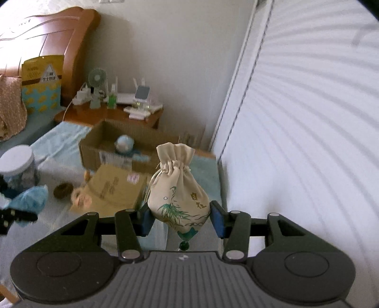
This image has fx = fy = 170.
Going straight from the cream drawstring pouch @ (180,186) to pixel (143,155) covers 34.4 centimetres.
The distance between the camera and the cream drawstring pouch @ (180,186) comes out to 12.7 centimetres.
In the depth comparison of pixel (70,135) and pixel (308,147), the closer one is pixel (308,147).
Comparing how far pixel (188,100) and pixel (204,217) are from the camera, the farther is pixel (188,100).
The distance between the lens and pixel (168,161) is 13.9 centimetres.
